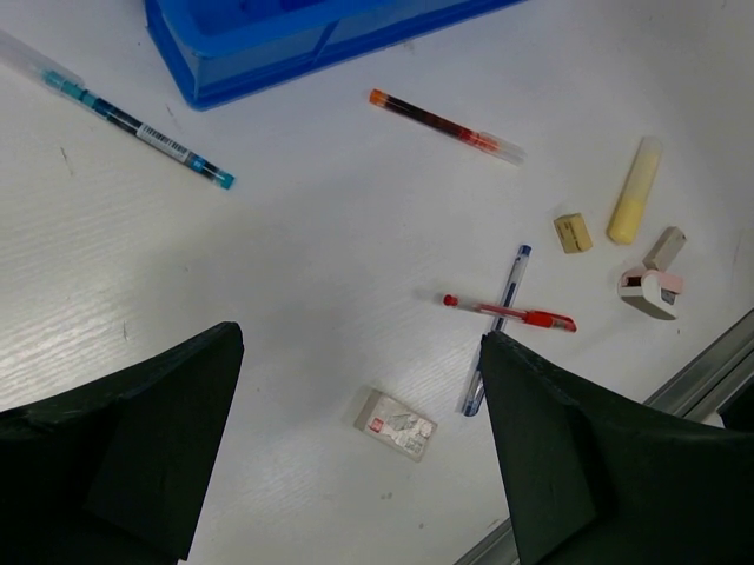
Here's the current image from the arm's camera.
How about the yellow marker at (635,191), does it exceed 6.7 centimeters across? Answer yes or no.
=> No.
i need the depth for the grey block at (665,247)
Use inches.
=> ~17.8 inches.
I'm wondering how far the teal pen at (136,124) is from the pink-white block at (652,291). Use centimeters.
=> ~43.3 centimeters.
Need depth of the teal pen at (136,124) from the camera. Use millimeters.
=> ~268 millimeters.
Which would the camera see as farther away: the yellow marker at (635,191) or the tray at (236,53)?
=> The yellow marker.
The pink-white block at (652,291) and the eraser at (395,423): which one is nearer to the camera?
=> The eraser.
